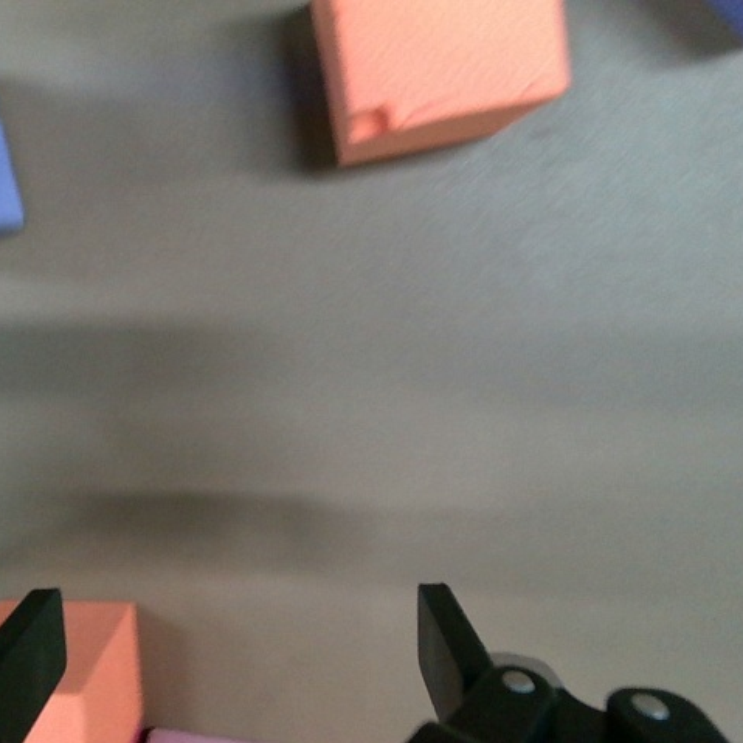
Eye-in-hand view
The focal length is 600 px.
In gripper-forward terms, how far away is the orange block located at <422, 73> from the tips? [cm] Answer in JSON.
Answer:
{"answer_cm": 1.5}
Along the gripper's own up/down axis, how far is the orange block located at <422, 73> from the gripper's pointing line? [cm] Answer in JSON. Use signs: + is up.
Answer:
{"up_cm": 14.1}
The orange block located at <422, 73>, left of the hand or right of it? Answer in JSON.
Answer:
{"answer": "right"}
